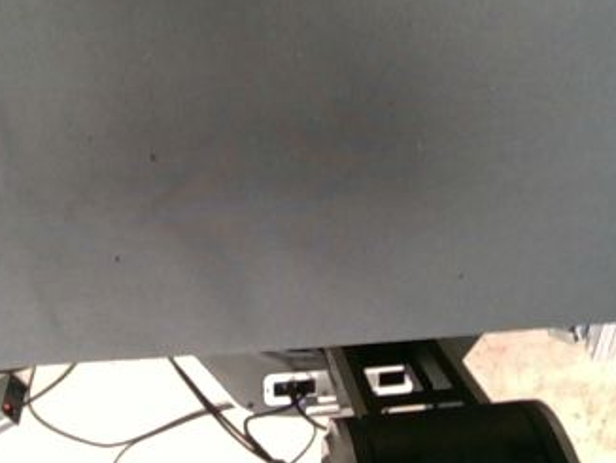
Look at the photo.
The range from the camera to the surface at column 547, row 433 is 55.2 cm.
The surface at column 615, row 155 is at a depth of 23.4 cm.
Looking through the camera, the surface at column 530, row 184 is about 23.5 cm away.
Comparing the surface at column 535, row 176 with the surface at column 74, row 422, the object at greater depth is the surface at column 74, row 422.
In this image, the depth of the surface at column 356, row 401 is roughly 63.6 cm.
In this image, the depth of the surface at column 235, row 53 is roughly 19.6 cm.
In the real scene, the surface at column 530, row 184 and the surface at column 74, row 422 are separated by 137.0 cm, point to point.
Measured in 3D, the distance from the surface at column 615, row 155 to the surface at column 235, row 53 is 12.4 cm.
